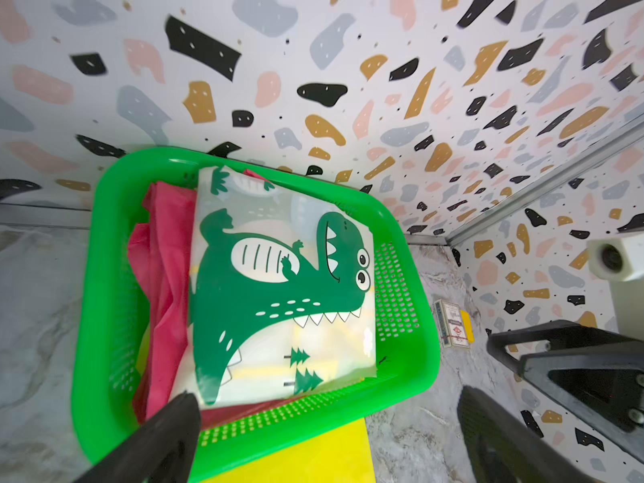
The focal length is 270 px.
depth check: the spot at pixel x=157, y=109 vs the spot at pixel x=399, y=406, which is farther the spot at pixel x=399, y=406
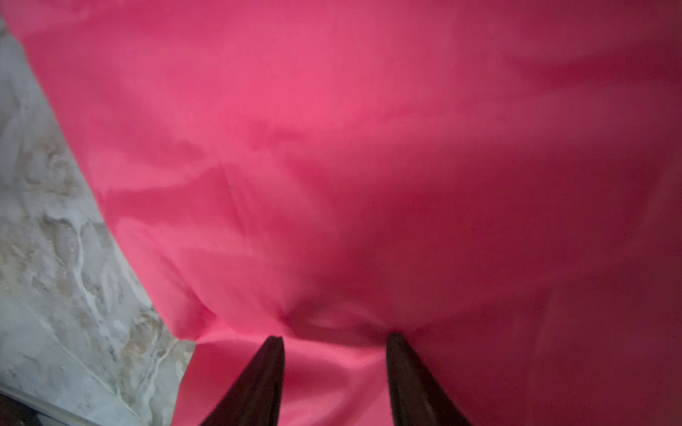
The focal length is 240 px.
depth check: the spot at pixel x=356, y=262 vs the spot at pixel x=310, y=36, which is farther the spot at pixel x=356, y=262
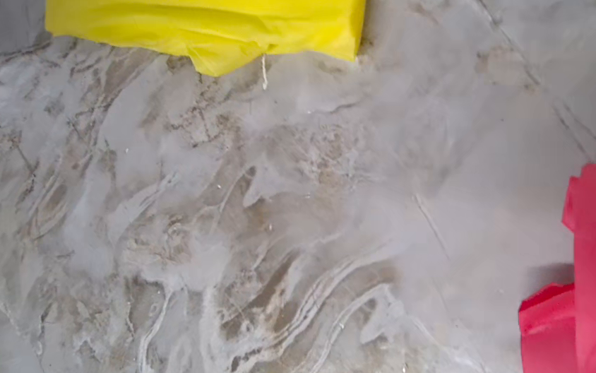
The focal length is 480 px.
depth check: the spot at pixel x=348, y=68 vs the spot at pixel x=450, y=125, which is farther the spot at pixel x=348, y=68
